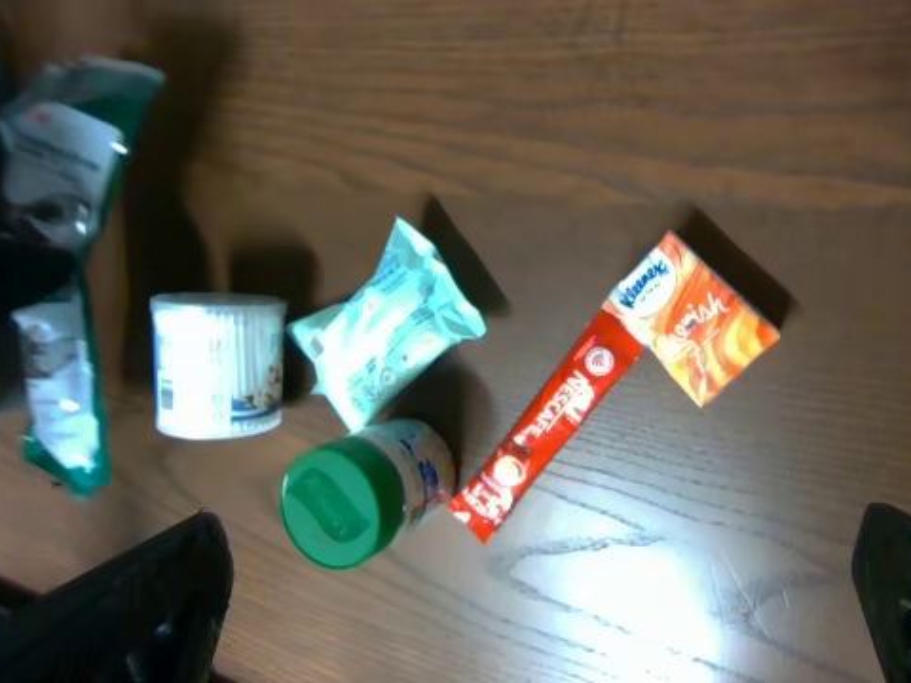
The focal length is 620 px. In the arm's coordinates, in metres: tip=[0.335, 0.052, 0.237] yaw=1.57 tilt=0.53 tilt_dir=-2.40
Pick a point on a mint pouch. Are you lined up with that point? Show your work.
Mint pouch: at (71, 122)
Spot straight below the gripper: (698, 393)
Error right in the picture ~ -0.369 m
Error up in the picture ~ 0.153 m
Picture right, in the arm's axes = (cos(yaw), sin(yaw)) = (cos(1.57), sin(1.57)) = (0.001, 1.000)
Picture up, in the arm's axes = (-sin(yaw), cos(yaw)) = (-1.000, 0.001)
Move = error right * picture right + error up * picture up = -0.369 * (0.001, 1.000) + 0.153 * (-1.000, 0.001) = (-0.153, -0.369) m
New position = tip + move = (0.335, 0.052) + (-0.153, -0.369) = (0.182, -0.317) m
Distance to move = sqrt((-0.153)**2 + (-0.369)**2) = 0.399 m
Lined up (within 0.02 m)? 0.399 >= 0.02, so no
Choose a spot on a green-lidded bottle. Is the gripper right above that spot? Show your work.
Green-lidded bottle: at (371, 480)
Spot straight below the gripper: (698, 393)
Error right in the picture ~ -0.154 m
Error up in the picture ~ -0.048 m
Picture right, in the arm's axes = (cos(yaw), sin(yaw)) = (cos(1.57), sin(1.57)) = (0.001, 1.000)
Picture up, in the arm's axes = (-sin(yaw), cos(yaw)) = (-1.000, 0.001)
Move = error right * picture right + error up * picture up = -0.154 * (0.001, 1.000) + (-0.048) * (-1.000, 0.001) = (0.048, -0.154) m
New position = tip + move = (0.335, 0.052) + (0.048, -0.154) = (0.383, -0.102) m
Distance to move = sqrt(0.048**2 + (-0.154)**2) = 0.161 m
Lined up (within 0.02 m)? 0.161 >= 0.02, so no
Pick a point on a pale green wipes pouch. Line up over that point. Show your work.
Pale green wipes pouch: at (371, 342)
Spot straight below the gripper: (698, 393)
Error right in the picture ~ -0.189 m
Error up in the picture ~ 0.019 m
Picture right, in the arm's axes = (cos(yaw), sin(yaw)) = (cos(1.57), sin(1.57)) = (0.001, 1.000)
Picture up, in the arm's axes = (-sin(yaw), cos(yaw)) = (-1.000, 0.001)
Move = error right * picture right + error up * picture up = -0.189 * (0.001, 1.000) + 0.019 * (-1.000, 0.001) = (-0.019, -0.189) m
New position = tip + move = (0.335, 0.052) + (-0.019, -0.189) = (0.316, -0.137) m
Distance to move = sqrt((-0.019)**2 + (-0.189)**2) = 0.190 m
Lined up to begin with (within 0.02 m)? 0.190 >= 0.02, so no
